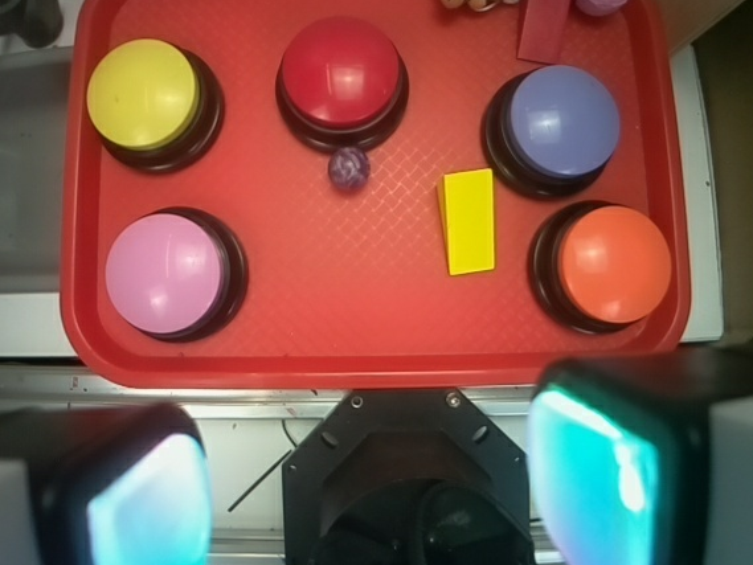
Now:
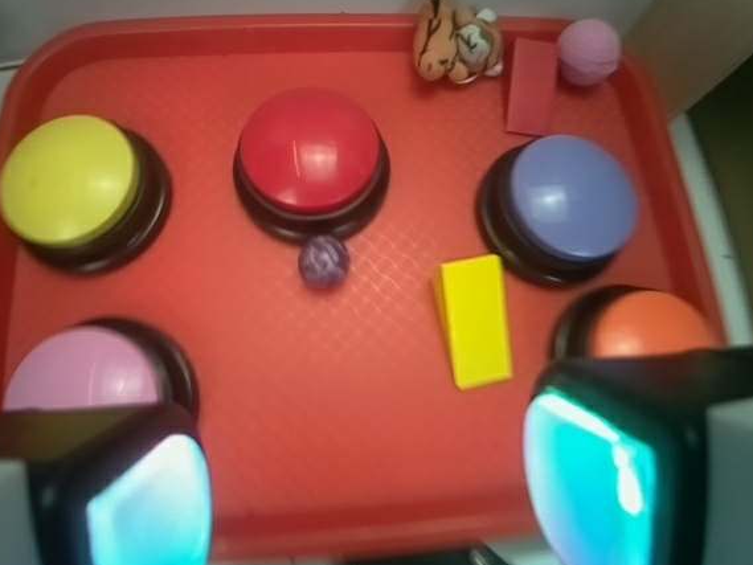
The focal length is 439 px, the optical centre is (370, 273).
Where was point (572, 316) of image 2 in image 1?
[551, 224]
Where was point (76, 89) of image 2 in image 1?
[139, 11]
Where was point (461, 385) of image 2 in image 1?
[452, 273]
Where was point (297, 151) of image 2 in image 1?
[329, 73]
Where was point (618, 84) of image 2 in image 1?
[629, 15]
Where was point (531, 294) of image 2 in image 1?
[520, 204]
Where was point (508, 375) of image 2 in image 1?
[492, 267]
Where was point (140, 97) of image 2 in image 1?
[195, 19]
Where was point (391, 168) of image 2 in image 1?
[409, 90]
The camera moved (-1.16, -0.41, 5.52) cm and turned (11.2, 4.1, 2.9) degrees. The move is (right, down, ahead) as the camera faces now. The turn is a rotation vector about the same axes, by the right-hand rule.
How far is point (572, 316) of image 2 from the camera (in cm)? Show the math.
Match in image 1: (551, 224)
Lens distortion: small
Corrected for the turn = (551, 224) rotated by (-11.2, -4.1, -2.9) degrees = (514, 302)
Disparity in x = 514 - 572 = -58 px
Pixels from centre = 514 - 370 = 144 px
Depth = (focal length × move right - pixels from centre × move ahead) / disparity = (439 × (-1.16) - 144 × 5.52) / (-58) = (-509.24 - 794.88) / (-58) = -1304.12 / (-58) = 22.5 cm
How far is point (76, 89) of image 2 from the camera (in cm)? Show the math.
Match in image 1: (139, 11)
Lens distortion: too large to triangulate
Depth ≈ 25.8 cm
